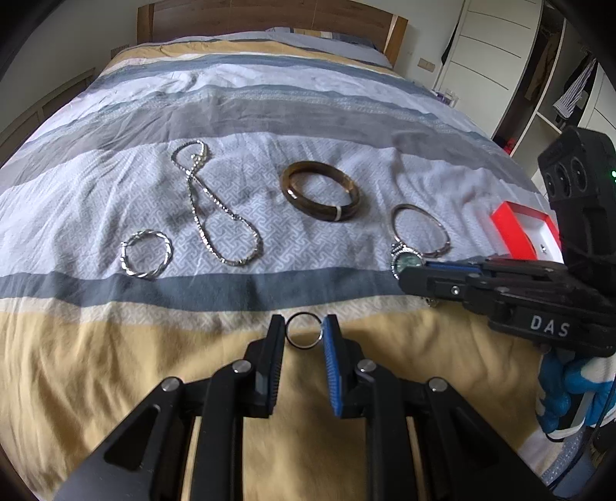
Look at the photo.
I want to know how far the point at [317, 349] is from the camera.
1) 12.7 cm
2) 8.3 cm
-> 1
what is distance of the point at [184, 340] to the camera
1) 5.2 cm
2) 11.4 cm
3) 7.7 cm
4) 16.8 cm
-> 2
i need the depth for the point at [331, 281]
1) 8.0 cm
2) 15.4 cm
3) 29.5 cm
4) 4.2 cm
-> 2
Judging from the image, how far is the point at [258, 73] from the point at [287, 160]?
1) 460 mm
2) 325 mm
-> 1
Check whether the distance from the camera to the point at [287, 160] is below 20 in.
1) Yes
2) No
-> 1
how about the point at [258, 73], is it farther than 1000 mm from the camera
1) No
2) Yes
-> 1
